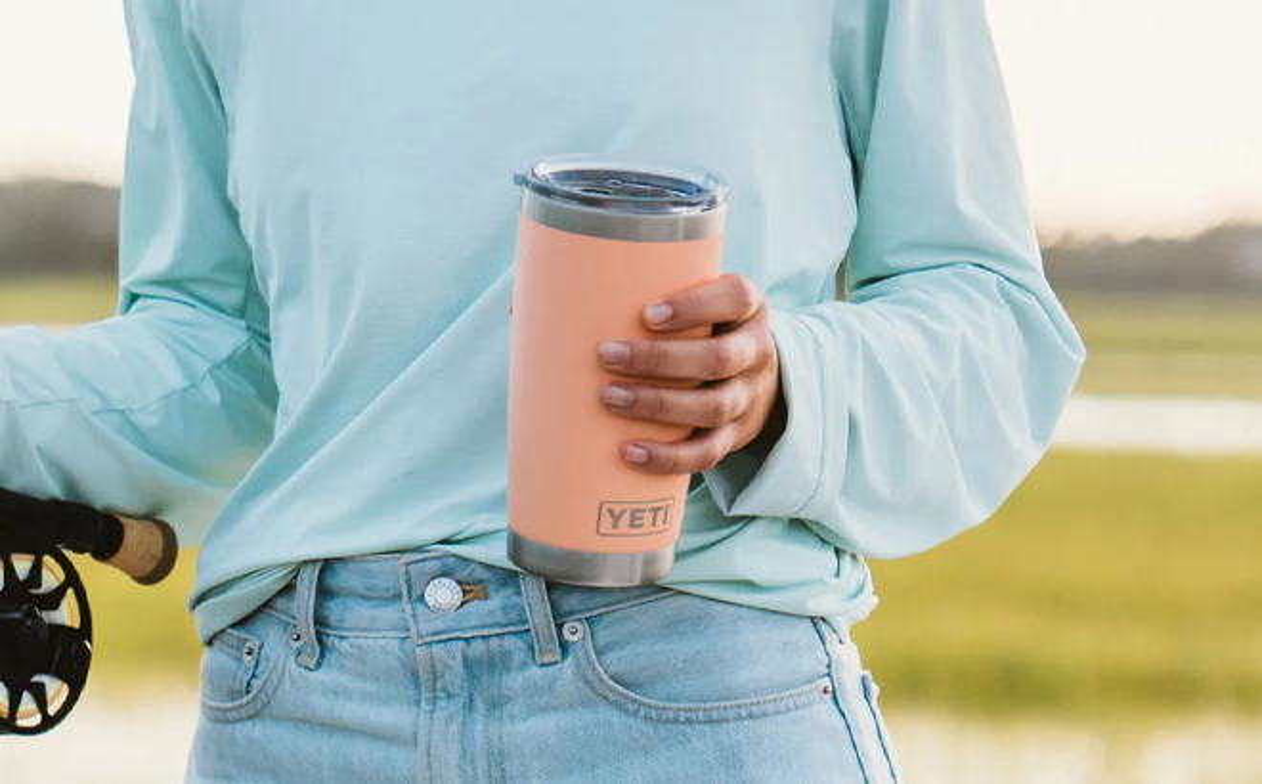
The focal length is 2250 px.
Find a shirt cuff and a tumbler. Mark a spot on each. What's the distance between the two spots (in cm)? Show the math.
Shirt cuff: at (794, 448), depth ≈ 97.1 cm
Tumbler: at (559, 370), depth ≈ 91.0 cm
Difference in the image plane ≈ 10.5 cm
Depth difference = 97.1 - 91.0 = 6.1 cm
Total distance = √(difference in the image plane² + depth difference²) = √(10.5² + 6.1²) = 12.1 cm
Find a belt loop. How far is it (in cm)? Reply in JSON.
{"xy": [308, 612], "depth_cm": 107.1}
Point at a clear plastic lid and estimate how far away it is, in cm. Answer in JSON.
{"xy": [624, 184], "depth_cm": 92.1}
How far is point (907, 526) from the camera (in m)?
1.09
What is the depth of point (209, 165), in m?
1.23
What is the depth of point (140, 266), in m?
1.25
